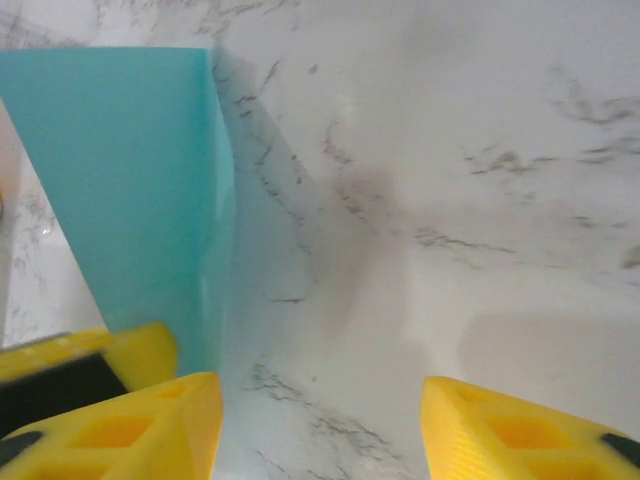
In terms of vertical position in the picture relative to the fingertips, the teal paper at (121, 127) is further up.
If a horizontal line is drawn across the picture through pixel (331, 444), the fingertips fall above it.
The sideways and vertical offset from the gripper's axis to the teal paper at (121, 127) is 8.1 cm to the left and 4.9 cm up.
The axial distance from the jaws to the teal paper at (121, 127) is 9.0 cm.
